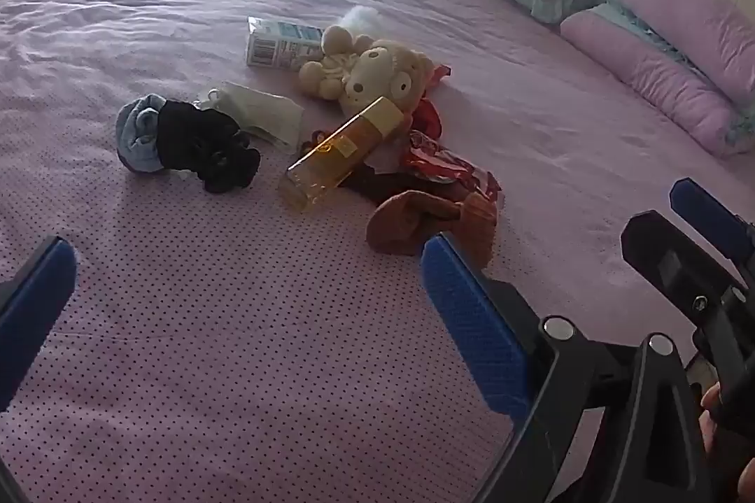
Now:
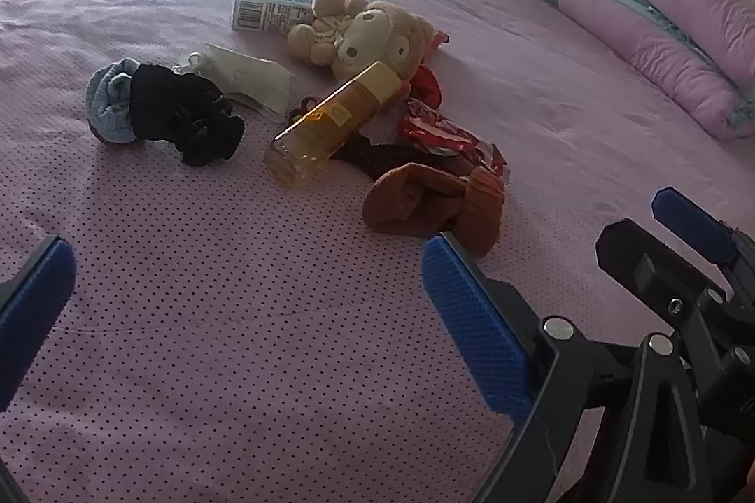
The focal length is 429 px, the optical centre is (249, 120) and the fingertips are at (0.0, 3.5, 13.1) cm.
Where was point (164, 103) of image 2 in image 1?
[184, 135]
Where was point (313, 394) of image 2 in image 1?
[322, 393]
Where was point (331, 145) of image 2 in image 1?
[338, 175]
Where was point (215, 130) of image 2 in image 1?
[233, 161]
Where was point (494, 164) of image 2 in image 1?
[489, 190]
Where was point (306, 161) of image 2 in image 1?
[316, 189]
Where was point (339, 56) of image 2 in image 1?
[346, 91]
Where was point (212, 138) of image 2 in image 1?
[230, 168]
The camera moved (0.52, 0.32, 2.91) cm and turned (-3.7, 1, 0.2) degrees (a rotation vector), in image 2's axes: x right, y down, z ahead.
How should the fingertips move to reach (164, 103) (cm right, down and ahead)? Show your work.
Match in image 1: (184, 135)
Lens distortion: too large to triangulate
Depth ≈ 25.4 cm
Right of the camera = (x − centre x) × depth ÷ focal length = (164 − 249) × 25.4 ÷ 429 = -5.0 cm
Down from the camera = (y − centre y) × depth ÷ focal length = (103 − 120) × 25.4 ÷ 429 = -1.0 cm
Offset = (right, down, depth) − fingertips = (-5.0, -1.0, 25.4) − (0.0, 3.5, 13.1) = (-5.0, -4.5, 12.3) cm
Is that point where the fingertips would close? no
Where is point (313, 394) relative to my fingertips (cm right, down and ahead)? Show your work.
Match in image 1: (322, 393)
Lens distortion: too large to triangulate
Depth ≈ 16.1 cm
Right of the camera ≈ 2.8 cm
Down from the camera ≈ 12.2 cm
Offset = (right, down, depth) − fingertips = (2.8, 12.2, 16.1) − (0.0, 3.5, 13.1) = (2.8, 8.7, 3.0) cm
Is that point where the fingertips would close? no
